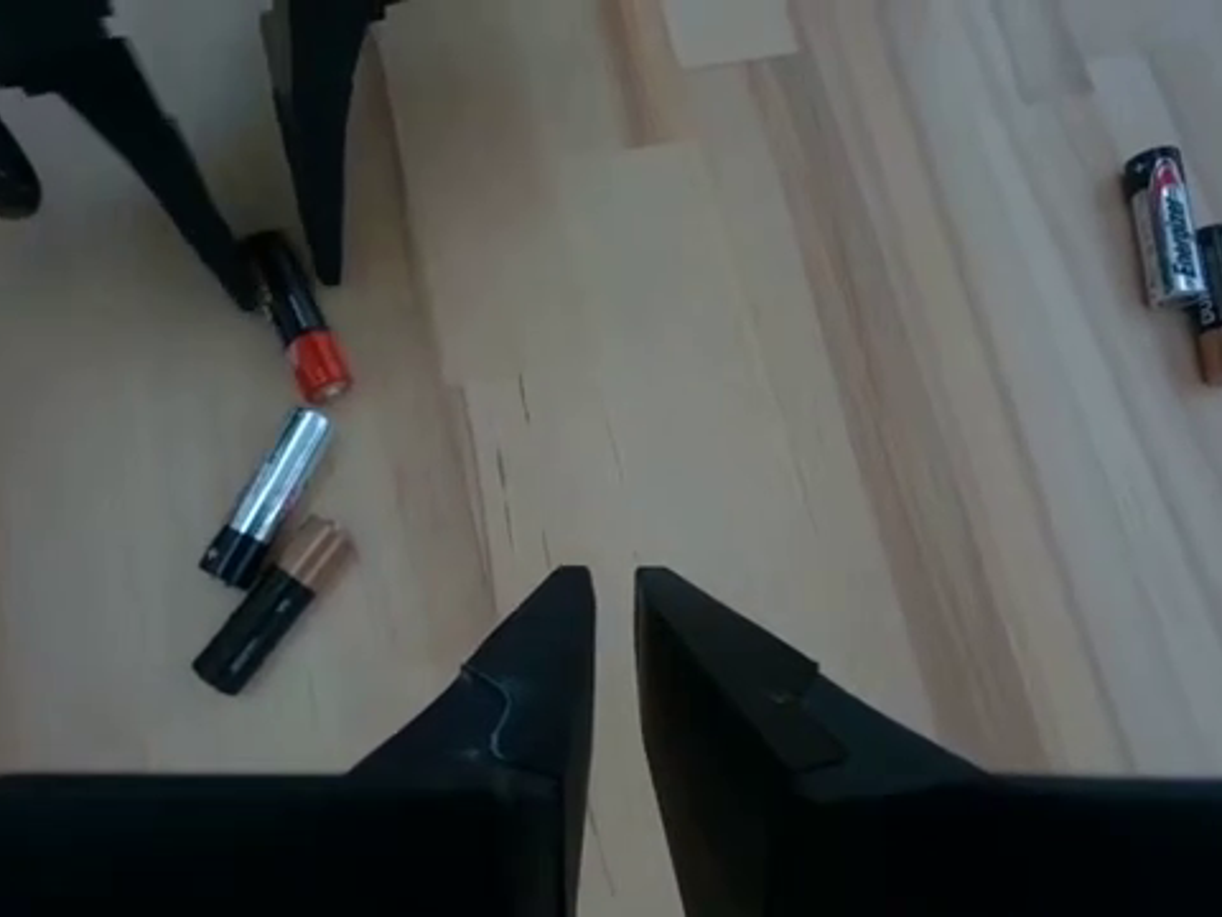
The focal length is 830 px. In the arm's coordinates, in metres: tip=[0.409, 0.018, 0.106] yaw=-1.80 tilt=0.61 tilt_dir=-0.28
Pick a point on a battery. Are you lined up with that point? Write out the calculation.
Battery: pixel (1157, 174)
Spot straight below the gripper: (548, 640)
Offset right in the image ≈ 0.188 m
Offset up in the image ≈ 0.142 m
Image right, in the arm's axes = (cos(yaw), sin(yaw)) = (cos(-1.80), sin(-1.80)) = (-0.227, -0.974)
Image up, in the arm's axes = (-sin(yaw), cos(yaw)) = (0.974, -0.227)
Move = offset right × image right + offset up × image up = 0.188 × (-0.227, -0.974) + 0.142 × (0.974, -0.227) = (0.096, -0.215) m
New position = tip + move = (0.409, 0.018) + (0.096, -0.215) = (0.505, -0.197) m
Distance to move = √(0.096² + (-0.215)²) = 0.235 m
Lined up (within 0.02 m)? 0.235 ≥ 0.02, so no
